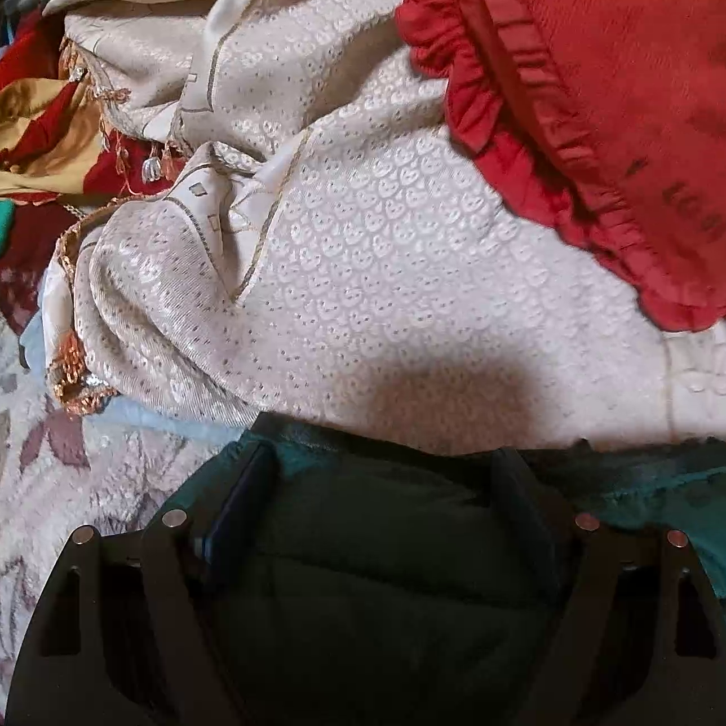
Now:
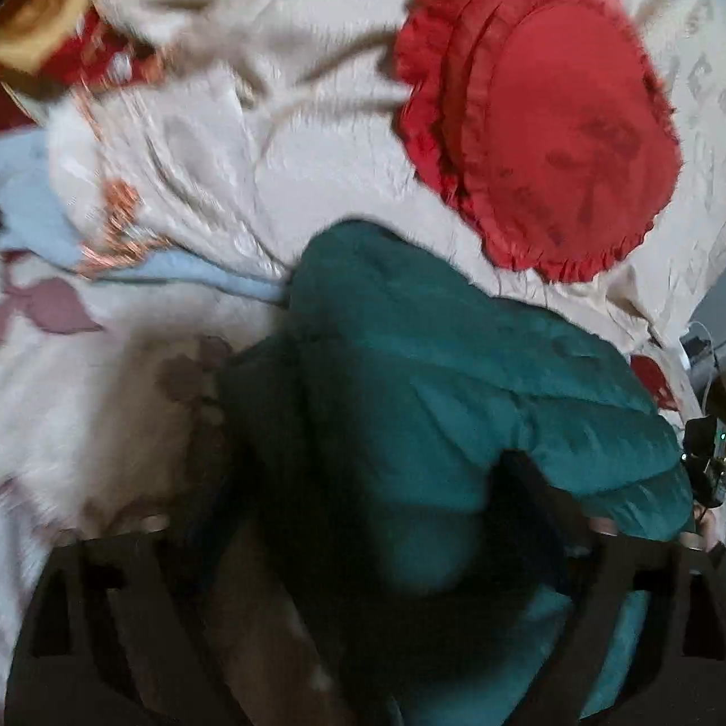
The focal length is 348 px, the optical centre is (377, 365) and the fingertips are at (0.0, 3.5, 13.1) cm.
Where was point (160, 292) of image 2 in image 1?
[130, 435]
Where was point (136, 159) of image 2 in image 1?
[83, 307]
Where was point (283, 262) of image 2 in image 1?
[241, 403]
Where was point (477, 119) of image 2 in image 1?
[550, 85]
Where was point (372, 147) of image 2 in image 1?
[427, 180]
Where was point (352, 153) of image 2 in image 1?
[398, 197]
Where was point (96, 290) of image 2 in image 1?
[88, 426]
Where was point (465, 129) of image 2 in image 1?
[541, 107]
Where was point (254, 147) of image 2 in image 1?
[248, 236]
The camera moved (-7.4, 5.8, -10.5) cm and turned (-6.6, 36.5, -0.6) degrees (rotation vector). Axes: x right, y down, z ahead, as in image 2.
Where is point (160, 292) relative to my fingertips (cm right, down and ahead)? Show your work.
Match in image 1: (130, 435)
Lens distortion: too large to triangulate
Depth ≈ 13.9 cm
Right of the camera ≈ -10.3 cm
Down from the camera ≈ -3.5 cm
Offset = (right, down, depth) − fingertips = (-10.3, -3.5, 13.9) − (0.0, 3.5, 13.1) = (-10.3, -7.0, 0.8) cm
Between the fingers? no
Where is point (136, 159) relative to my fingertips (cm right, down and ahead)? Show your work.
Match in image 1: (83, 307)
Lens distortion: too large to triangulate
Depth ≈ 11.4 cm
Right of the camera ≈ -11.5 cm
Down from the camera ≈ -9.9 cm
Offset = (right, down, depth) − fingertips = (-11.5, -9.9, 11.4) − (0.0, 3.5, 13.1) = (-11.5, -13.4, -1.7) cm
Between the fingers? no
